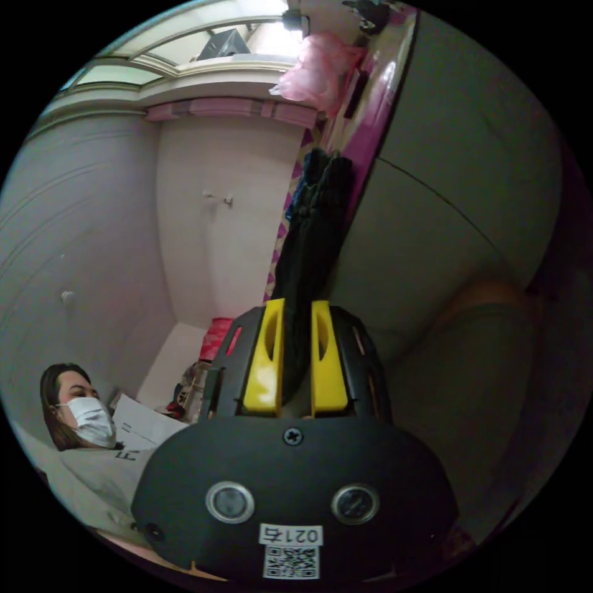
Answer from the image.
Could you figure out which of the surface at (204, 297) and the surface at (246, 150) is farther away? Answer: the surface at (204, 297)
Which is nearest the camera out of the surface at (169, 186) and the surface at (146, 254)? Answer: the surface at (169, 186)
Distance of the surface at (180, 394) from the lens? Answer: 264 cm
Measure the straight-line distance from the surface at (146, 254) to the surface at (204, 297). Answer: 148 cm
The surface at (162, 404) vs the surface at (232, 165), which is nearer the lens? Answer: the surface at (232, 165)
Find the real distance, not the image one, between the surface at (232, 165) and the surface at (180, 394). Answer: 401 cm
